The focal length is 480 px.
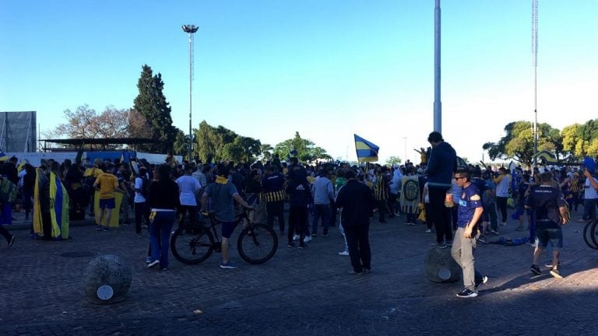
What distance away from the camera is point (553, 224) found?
8.15 m

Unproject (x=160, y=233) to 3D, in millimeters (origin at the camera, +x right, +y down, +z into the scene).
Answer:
(-2490, 1185, 8695)

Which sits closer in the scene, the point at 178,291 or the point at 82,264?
the point at 178,291

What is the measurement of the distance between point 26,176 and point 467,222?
1372 centimetres

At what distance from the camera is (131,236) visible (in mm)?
13086

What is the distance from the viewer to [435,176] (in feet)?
25.8

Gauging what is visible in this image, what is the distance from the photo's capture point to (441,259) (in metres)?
7.77

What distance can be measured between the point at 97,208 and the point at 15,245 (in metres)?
2.90

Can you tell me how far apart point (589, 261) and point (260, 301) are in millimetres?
6990

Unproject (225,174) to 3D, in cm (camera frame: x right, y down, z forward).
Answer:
(-141, 13, 924)

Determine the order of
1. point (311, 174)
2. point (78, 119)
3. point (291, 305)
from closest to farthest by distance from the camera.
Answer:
1. point (291, 305)
2. point (311, 174)
3. point (78, 119)

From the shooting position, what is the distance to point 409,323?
5828 millimetres

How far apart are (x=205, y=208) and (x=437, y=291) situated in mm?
4356

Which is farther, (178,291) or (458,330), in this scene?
(178,291)

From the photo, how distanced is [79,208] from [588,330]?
1486cm

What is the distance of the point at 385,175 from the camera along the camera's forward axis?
18219 mm

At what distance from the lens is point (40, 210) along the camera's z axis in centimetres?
1222

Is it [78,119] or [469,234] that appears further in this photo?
[78,119]

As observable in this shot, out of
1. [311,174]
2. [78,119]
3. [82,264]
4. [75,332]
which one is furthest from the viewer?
[78,119]

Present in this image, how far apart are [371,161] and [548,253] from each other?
400 inches

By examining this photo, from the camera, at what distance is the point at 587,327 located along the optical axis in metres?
5.60

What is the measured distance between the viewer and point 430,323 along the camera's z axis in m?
5.79

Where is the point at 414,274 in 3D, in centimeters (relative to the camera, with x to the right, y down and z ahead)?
(204, 189, 850)
